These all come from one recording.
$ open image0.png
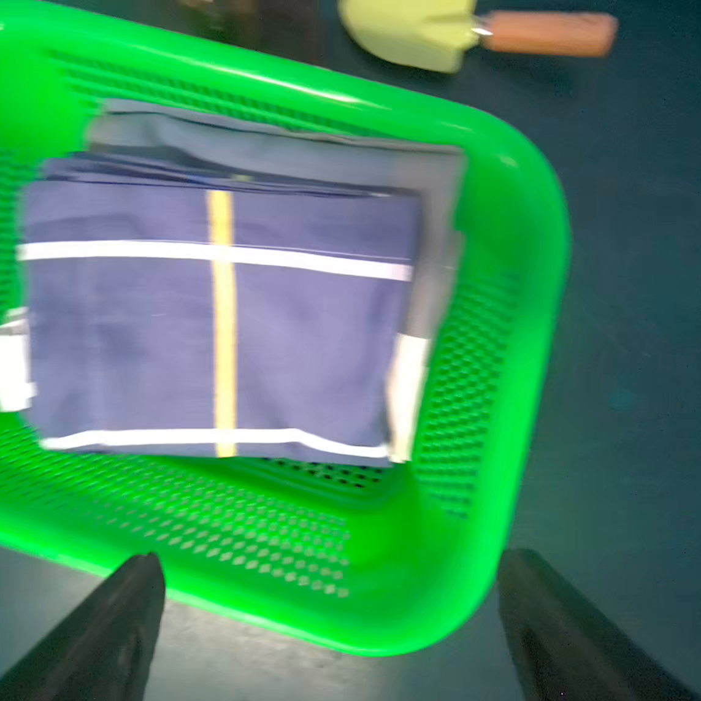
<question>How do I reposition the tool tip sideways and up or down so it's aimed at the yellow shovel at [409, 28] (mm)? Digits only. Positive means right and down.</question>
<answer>(66, -157)</answer>
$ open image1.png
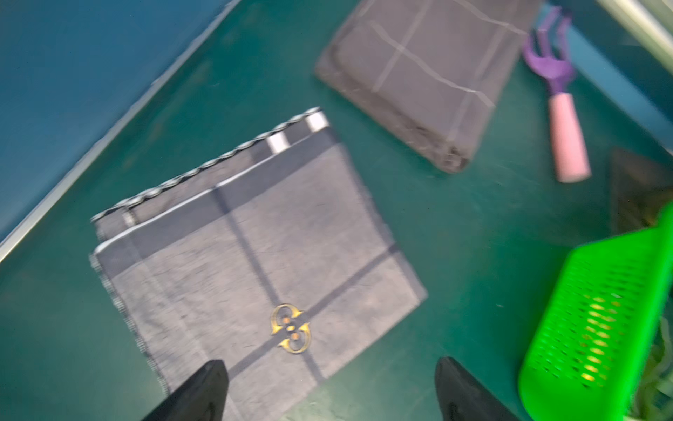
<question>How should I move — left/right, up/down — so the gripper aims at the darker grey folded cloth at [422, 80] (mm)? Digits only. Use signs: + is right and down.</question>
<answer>(94, -95)</answer>
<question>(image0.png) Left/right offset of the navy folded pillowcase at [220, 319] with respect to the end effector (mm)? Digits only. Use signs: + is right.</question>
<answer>-59</answer>
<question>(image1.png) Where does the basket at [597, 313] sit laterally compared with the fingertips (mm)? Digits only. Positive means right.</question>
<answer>233</answer>
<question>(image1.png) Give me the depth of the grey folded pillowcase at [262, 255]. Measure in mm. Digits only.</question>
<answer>205</answer>
